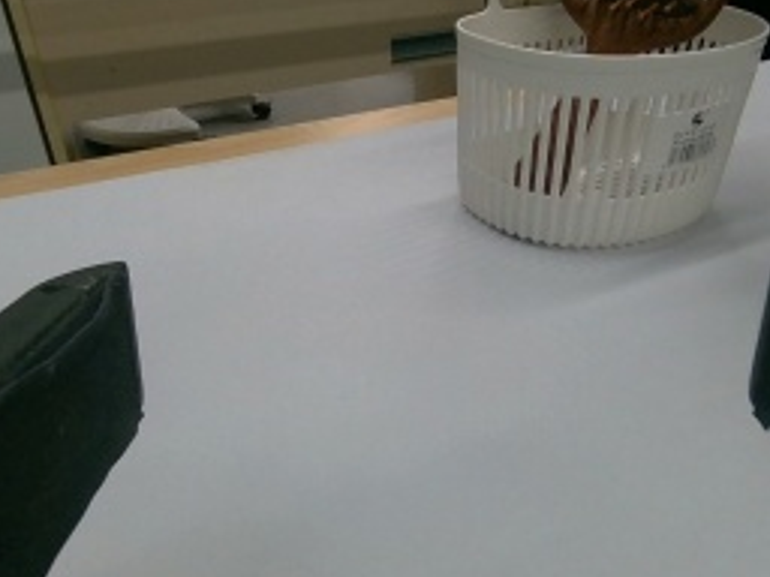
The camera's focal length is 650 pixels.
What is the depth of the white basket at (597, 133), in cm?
31.3
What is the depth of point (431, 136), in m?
0.47
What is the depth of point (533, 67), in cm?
28.8
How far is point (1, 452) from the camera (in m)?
0.06
